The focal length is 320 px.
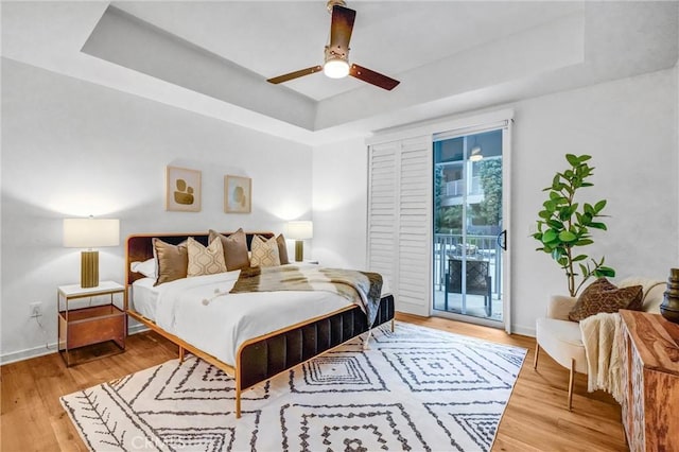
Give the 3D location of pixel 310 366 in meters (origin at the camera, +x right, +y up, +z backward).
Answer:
(-0.26, -1.24, -2.83)

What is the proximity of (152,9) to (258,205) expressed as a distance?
2768mm

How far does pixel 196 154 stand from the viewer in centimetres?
419

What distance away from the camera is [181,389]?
2.42m

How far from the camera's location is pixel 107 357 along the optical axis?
117 inches

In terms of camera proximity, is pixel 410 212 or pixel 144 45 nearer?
pixel 144 45

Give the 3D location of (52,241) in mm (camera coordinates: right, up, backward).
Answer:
(-2752, -148, -3078)

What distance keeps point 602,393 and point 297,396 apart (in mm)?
2282

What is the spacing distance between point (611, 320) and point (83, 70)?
4754 mm

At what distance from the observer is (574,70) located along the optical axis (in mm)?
2979

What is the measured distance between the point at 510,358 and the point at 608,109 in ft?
8.63

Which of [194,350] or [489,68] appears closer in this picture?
[194,350]

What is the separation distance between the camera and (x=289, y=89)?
14.5ft

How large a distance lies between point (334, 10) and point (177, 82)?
194 centimetres

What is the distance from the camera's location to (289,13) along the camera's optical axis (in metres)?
2.77

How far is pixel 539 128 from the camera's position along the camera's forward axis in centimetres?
358

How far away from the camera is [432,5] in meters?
2.69

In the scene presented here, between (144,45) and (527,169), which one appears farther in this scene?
(527,169)

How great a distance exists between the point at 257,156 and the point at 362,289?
291 cm

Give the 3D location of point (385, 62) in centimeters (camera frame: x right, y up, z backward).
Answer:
(52, 184, -361)

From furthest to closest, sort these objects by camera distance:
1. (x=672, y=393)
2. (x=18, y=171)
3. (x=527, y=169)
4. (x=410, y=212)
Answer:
1. (x=410, y=212)
2. (x=527, y=169)
3. (x=18, y=171)
4. (x=672, y=393)

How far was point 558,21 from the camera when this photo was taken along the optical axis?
9.39ft

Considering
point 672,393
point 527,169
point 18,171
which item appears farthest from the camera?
point 527,169
